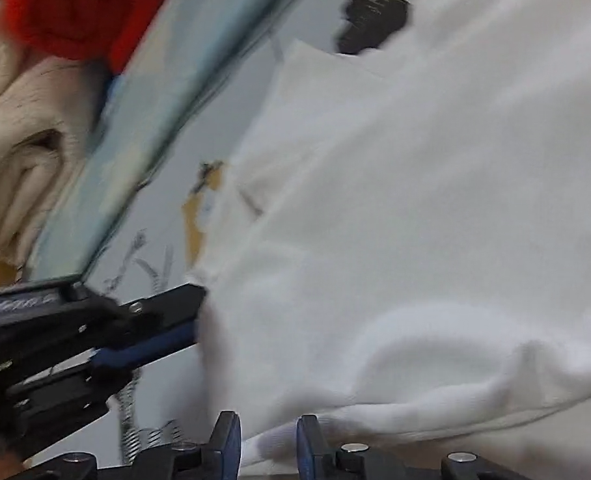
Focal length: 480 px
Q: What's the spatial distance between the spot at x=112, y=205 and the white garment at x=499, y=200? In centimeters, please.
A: I get 45.1 centimeters.
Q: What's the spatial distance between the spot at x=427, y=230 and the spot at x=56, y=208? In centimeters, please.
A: I get 78.8 centimeters.
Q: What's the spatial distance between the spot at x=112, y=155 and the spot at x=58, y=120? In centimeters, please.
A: I get 14.1 centimeters.
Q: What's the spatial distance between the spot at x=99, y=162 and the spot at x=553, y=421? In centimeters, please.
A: I get 65.4 centimeters.
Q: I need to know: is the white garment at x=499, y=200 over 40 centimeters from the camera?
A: no
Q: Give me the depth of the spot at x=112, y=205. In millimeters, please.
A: Depth: 519 millimeters.
